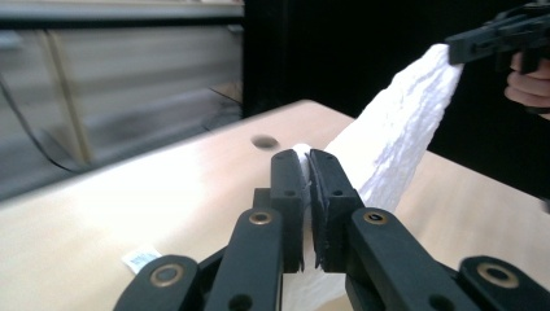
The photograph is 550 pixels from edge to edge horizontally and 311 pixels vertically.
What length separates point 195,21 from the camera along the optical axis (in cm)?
137.1

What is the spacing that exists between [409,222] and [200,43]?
1.465 meters

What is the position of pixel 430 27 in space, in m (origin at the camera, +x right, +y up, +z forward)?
(0.515, 0.426, 0.929)

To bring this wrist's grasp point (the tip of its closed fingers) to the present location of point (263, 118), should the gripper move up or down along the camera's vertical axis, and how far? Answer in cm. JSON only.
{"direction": "up", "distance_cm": 8.7}

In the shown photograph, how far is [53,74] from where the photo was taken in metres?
1.102

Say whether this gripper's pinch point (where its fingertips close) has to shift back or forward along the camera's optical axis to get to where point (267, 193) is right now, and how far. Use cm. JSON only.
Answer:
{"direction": "back", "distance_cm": 2.3}

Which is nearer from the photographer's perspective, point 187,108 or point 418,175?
point 418,175

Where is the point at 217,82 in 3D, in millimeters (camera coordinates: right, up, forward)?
(-362, 459, 1758)

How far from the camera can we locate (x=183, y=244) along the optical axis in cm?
31.7

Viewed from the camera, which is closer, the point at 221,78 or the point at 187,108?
the point at 221,78

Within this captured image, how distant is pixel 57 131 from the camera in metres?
1.285

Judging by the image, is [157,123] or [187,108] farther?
[187,108]

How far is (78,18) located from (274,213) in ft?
4.313

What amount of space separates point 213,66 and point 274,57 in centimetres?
48.4

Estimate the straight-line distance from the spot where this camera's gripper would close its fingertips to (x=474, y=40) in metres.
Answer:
0.247

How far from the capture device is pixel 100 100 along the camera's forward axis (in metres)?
1.292

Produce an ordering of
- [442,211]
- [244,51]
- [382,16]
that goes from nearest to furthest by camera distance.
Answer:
[442,211] → [382,16] → [244,51]

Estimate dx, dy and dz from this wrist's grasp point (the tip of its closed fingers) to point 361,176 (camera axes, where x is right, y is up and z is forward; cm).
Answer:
(3.7, -0.4, 3.7)

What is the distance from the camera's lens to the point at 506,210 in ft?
1.442

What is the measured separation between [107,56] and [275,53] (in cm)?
75.0

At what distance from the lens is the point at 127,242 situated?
1.016 feet

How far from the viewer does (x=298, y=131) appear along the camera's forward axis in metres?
0.577

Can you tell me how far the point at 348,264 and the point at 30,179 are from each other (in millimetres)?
1598

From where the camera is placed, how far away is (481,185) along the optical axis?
1.614ft

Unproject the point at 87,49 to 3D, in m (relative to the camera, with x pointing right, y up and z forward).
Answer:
(-0.776, 0.438, 1.154)

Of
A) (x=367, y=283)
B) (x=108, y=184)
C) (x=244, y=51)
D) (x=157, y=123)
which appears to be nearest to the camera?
(x=367, y=283)

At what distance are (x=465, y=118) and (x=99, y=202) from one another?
3.383 feet
